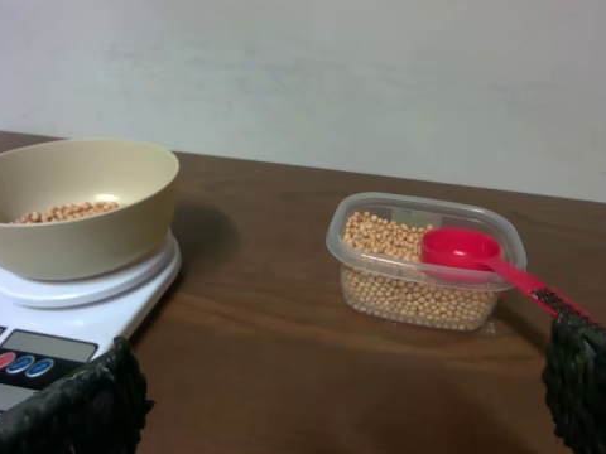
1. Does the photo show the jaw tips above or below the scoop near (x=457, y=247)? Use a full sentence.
In the photo, the jaw tips are below the scoop near (x=457, y=247).
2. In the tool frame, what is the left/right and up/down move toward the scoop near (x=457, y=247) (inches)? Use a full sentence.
The sideways and vertical offset from the gripper's axis to the scoop near (x=457, y=247) is 4.1 inches right and 3.5 inches down.
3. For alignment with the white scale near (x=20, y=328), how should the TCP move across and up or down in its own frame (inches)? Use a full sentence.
To center the white scale near (x=20, y=328) on the tool axis, the gripper moves 8.9 inches left and 4.7 inches down.
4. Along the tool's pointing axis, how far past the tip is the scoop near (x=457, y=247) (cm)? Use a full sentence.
The along-axis distance from the fingertips to the scoop near (x=457, y=247) works out to 23.6 centimetres.
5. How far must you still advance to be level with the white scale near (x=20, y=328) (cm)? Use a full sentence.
Only counting the approach direction, the white scale near (x=20, y=328) is forward of the fingertip plane by 16.2 centimetres.
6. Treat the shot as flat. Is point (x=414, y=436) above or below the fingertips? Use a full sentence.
Point (x=414, y=436) appears below the fingertips in the shot.
